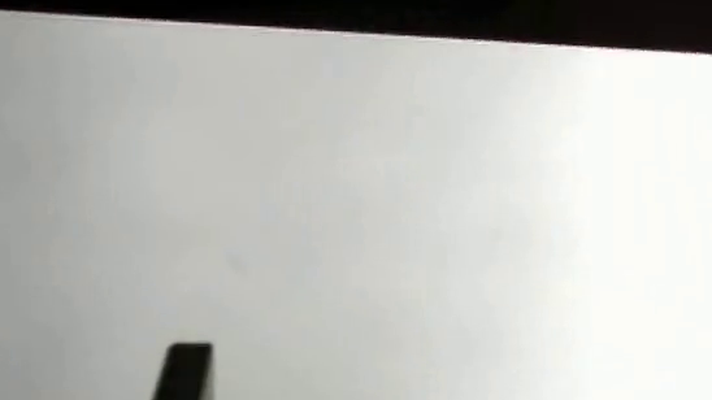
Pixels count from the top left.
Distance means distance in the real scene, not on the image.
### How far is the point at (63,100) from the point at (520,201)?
Roughly 20.9 cm in a straight line.

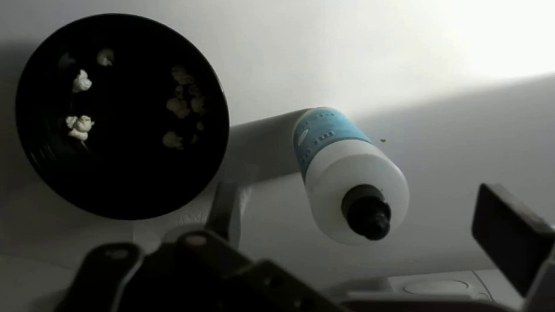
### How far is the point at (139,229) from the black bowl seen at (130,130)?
Roughly 10.9 cm in a straight line.

